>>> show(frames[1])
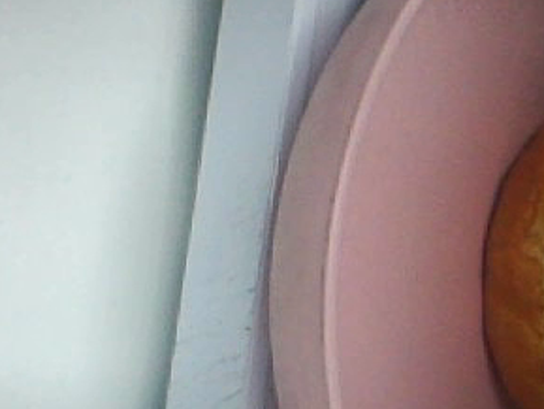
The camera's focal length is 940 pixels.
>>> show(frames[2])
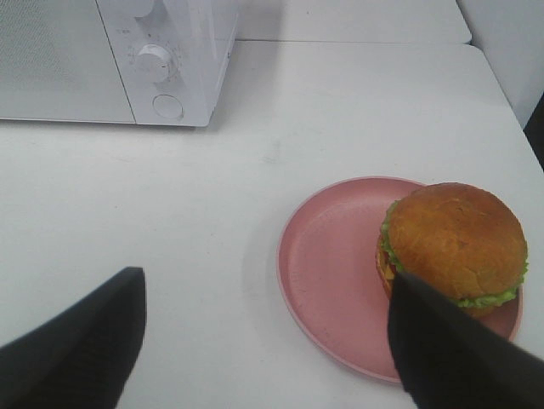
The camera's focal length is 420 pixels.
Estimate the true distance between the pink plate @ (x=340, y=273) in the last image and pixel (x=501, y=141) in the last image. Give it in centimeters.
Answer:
27.9 centimetres
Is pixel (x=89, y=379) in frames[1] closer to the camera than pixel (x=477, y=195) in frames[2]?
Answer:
yes
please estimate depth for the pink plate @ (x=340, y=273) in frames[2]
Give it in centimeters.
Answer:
38.2 centimetres
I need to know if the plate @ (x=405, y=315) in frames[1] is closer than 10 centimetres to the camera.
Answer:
no
